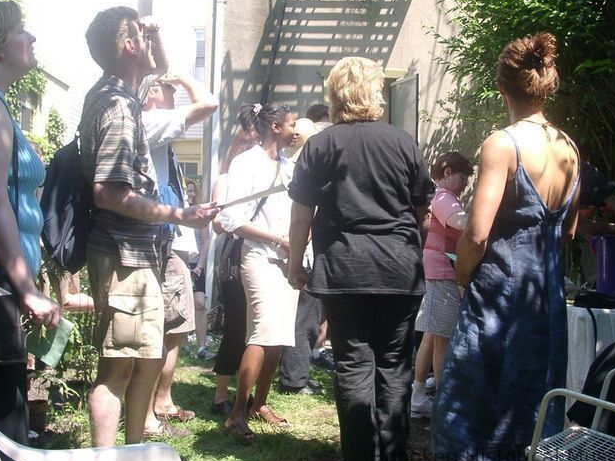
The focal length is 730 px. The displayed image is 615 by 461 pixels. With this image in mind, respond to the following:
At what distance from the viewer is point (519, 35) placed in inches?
210

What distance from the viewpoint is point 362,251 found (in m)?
3.27

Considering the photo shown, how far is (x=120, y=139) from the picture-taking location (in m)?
2.78

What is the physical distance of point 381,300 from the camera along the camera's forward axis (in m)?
3.29

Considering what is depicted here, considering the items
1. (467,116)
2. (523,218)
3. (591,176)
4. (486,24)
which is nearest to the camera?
(523,218)

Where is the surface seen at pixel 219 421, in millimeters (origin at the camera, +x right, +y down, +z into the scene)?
(-543, 1177, 4516)

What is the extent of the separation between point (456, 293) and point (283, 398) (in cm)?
144

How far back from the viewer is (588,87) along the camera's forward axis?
4.90 m

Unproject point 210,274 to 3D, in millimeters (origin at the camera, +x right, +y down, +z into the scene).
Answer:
(-1119, 507, 8401)

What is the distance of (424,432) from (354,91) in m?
2.20

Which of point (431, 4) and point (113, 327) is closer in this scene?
point (113, 327)

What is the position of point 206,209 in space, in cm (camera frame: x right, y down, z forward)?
(-39, -8, 282)

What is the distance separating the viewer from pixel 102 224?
2876 mm

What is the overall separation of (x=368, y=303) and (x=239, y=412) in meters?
1.31

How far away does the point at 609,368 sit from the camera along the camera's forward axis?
3.10m

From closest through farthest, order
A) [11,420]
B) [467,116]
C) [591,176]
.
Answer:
[11,420] → [591,176] → [467,116]

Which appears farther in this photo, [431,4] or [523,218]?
[431,4]

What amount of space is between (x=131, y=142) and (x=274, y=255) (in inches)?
61.9

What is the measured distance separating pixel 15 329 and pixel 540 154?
6.04 feet

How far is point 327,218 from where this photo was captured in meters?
3.40

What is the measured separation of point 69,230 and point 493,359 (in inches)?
66.4

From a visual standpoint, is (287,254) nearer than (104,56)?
No

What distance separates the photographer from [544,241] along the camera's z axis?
2.62 metres
